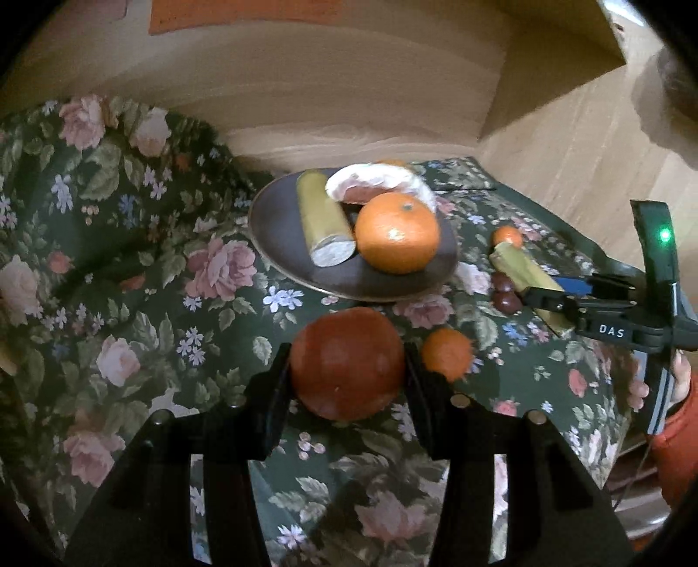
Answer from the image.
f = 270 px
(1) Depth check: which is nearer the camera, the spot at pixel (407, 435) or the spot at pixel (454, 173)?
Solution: The spot at pixel (407, 435).
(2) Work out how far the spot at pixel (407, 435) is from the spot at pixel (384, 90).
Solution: 392 mm.
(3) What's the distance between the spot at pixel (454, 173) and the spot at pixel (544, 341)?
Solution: 308 mm.
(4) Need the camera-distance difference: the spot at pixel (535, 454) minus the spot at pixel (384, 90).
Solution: -251 mm.
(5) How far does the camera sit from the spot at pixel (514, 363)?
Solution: 182 mm.
